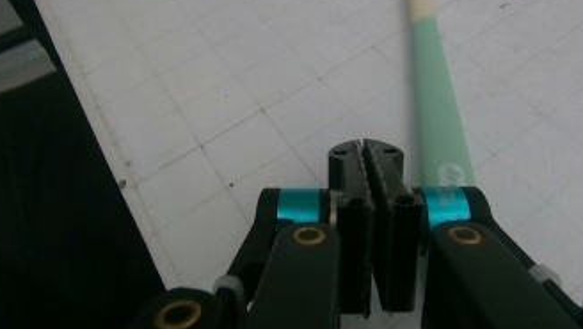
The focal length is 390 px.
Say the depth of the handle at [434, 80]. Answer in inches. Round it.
5 in
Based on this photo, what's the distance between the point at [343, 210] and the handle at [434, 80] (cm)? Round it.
8 cm
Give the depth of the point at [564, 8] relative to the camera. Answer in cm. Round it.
14 cm
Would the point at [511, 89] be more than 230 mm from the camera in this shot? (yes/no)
no
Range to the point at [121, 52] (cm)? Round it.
16 cm
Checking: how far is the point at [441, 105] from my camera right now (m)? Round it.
0.12 m
